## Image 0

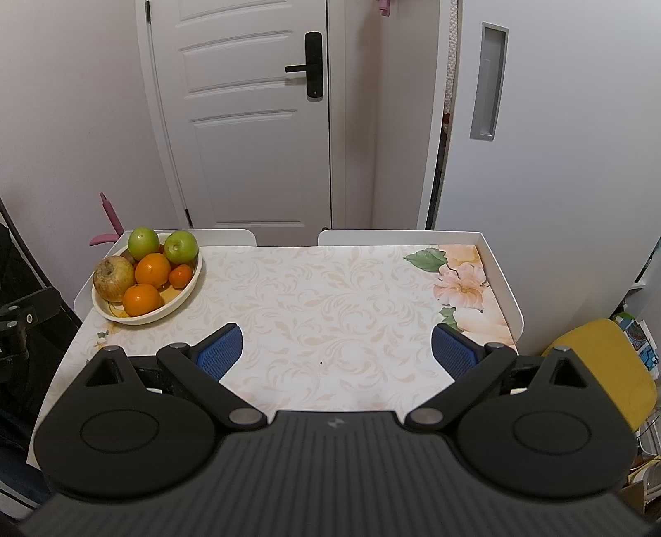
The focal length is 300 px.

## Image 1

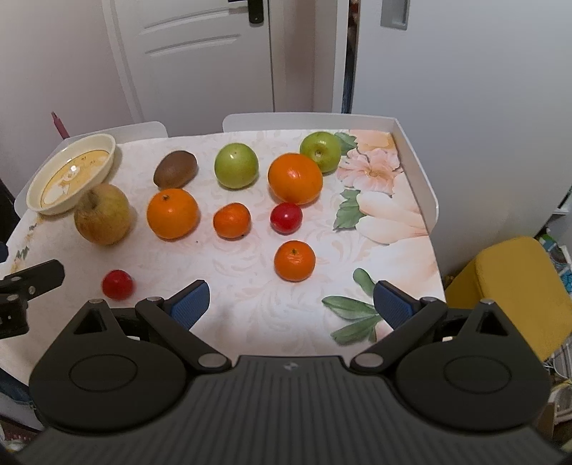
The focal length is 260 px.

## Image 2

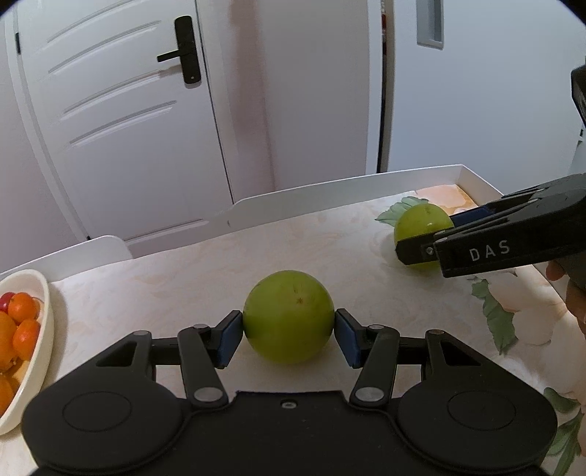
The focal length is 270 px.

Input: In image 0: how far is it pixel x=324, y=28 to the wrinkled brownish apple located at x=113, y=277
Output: 1101mm
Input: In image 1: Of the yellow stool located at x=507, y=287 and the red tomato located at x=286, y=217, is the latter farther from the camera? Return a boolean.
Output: false
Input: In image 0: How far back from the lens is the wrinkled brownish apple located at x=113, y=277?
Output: 363mm
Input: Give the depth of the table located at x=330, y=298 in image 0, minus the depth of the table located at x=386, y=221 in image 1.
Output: 140mm
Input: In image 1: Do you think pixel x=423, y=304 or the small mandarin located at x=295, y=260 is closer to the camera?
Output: pixel x=423, y=304
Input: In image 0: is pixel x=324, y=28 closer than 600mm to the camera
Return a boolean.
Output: false
